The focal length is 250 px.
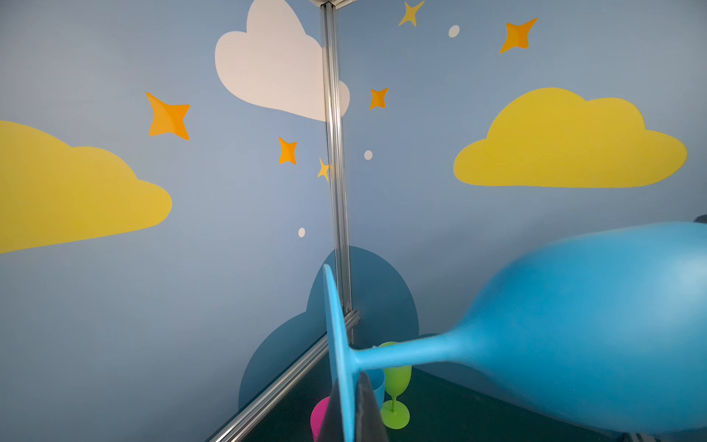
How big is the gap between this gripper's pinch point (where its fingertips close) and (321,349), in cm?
69.0

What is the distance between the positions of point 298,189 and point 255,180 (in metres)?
0.129

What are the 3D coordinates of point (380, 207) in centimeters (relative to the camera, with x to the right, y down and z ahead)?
(9.3, -10.3, 72.5)

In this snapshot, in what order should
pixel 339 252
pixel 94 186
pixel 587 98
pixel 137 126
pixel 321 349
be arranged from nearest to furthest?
pixel 94 186
pixel 137 126
pixel 587 98
pixel 321 349
pixel 339 252

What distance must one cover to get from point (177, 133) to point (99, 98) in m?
0.091

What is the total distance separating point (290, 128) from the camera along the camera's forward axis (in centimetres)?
59.6

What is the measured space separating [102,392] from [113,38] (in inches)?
17.81

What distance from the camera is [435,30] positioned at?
544 mm

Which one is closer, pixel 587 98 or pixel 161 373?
pixel 161 373

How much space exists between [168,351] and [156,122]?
1.130 feet

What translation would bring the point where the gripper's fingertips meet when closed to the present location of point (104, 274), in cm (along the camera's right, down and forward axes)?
(-33.7, -1.6, 24.9)

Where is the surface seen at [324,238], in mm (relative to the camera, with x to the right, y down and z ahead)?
(-73, -19, 762)

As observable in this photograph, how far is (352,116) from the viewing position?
0.694 meters

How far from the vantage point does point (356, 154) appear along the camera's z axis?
71.8cm

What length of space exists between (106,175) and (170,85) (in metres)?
0.159

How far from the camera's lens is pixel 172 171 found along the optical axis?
1.307 ft

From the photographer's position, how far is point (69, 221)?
31.0cm

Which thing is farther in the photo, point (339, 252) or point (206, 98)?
point (339, 252)

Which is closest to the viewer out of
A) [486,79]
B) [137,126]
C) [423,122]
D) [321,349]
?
[137,126]

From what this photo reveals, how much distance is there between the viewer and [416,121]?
61.3 centimetres

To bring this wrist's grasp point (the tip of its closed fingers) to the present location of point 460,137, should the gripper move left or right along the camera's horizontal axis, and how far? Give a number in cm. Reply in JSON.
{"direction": "right", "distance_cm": 26.1}

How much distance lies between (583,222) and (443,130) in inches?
13.21

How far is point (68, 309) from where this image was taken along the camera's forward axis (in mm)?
318

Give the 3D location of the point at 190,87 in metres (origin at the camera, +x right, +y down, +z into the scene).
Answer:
(-0.258, -0.243, 0.406)

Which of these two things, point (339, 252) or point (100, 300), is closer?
point (100, 300)

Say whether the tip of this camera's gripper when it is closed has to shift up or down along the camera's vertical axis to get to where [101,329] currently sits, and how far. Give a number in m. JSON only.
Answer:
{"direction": "down", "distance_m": 0.057}

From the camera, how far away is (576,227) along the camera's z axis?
50.9 centimetres
